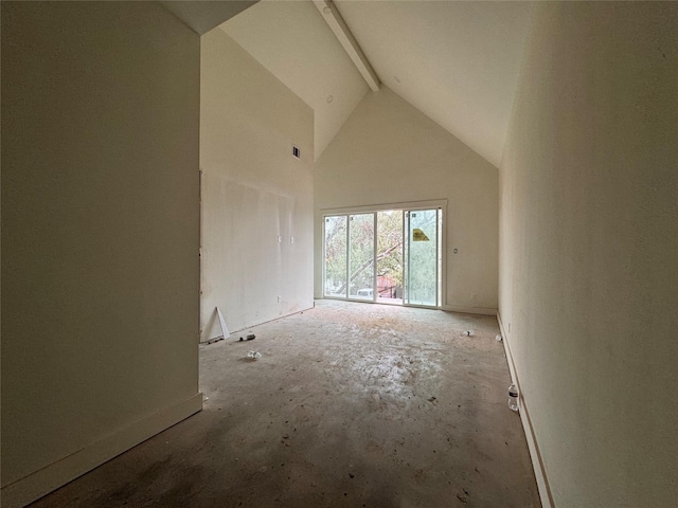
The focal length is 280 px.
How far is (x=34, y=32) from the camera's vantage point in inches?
48.5

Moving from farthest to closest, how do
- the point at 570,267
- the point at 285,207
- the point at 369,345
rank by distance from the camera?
the point at 285,207, the point at 369,345, the point at 570,267

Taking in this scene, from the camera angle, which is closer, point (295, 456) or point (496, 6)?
point (295, 456)

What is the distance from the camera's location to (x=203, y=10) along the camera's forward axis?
1.71 m

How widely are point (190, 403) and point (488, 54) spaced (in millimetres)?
3506

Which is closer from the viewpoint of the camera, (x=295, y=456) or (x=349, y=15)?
(x=295, y=456)

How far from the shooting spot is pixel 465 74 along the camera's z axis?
2.78m

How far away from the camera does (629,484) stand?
562mm

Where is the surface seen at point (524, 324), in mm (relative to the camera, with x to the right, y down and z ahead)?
(1319, 500, 1965)

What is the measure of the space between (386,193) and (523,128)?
12.4ft

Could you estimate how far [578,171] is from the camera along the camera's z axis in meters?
0.91

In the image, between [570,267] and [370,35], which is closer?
[570,267]

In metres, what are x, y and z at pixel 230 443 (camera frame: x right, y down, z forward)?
(-0.63, 1.10, 1.60)

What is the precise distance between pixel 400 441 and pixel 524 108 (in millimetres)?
2442

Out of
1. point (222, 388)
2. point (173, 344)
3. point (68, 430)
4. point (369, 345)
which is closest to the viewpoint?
point (68, 430)

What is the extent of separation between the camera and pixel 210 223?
3.50m

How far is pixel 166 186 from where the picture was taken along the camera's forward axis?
5.69ft

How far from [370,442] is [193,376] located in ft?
4.08

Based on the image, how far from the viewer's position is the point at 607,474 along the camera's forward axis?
0.66 metres

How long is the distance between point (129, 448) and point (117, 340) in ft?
2.03

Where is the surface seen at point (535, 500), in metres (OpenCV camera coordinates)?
(0.87, 1.10, 1.23)

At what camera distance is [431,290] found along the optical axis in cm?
550

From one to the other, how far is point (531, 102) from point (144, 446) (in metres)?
3.16
